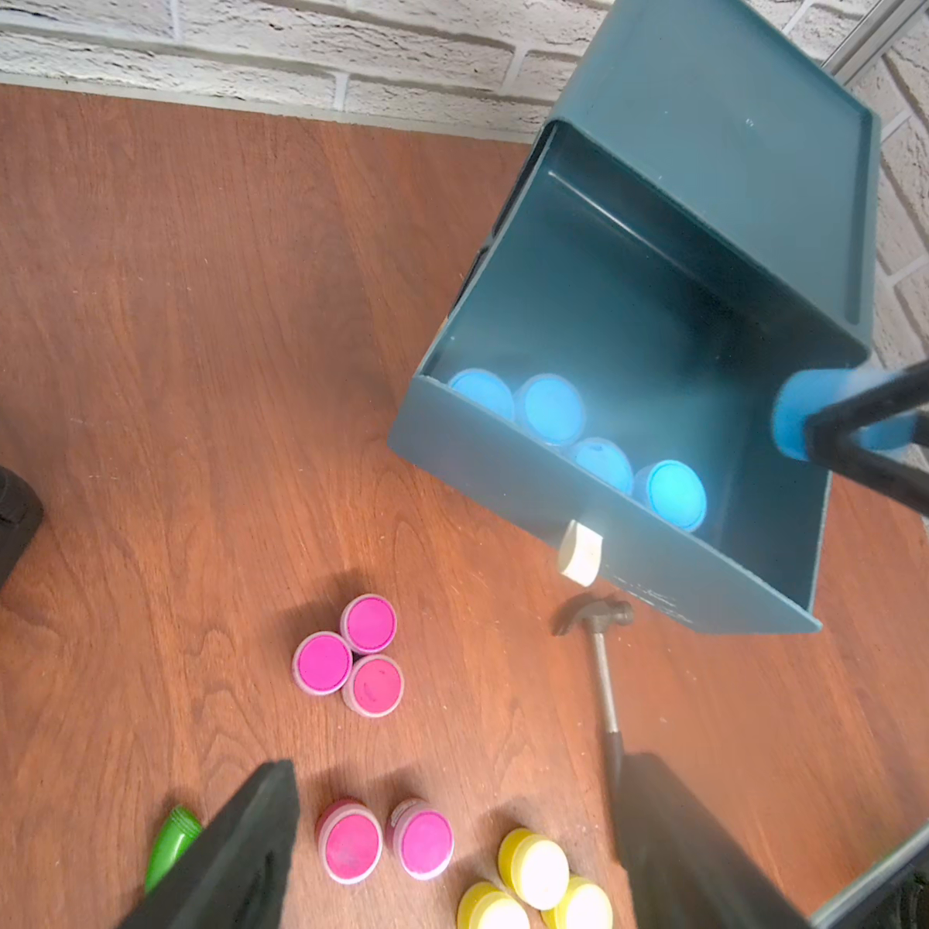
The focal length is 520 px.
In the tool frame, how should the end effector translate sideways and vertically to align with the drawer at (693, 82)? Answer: 12.0 centimetres to the right, 13.7 centimetres up
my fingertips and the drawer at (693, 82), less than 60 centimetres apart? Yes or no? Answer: yes
